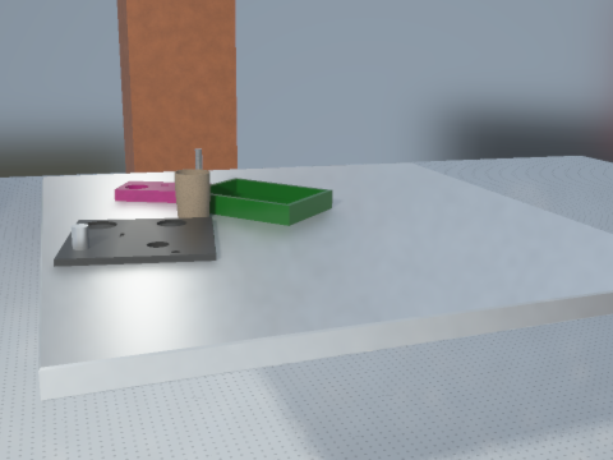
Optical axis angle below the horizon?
~15°

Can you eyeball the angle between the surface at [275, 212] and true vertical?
~0°

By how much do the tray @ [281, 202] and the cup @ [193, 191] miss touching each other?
~0.9 centimetres

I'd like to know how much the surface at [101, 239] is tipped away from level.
~0°

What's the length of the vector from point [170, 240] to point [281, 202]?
~27.8 centimetres

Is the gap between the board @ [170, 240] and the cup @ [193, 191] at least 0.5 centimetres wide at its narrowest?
yep

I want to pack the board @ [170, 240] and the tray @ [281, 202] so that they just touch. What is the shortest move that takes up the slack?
~4.4 centimetres

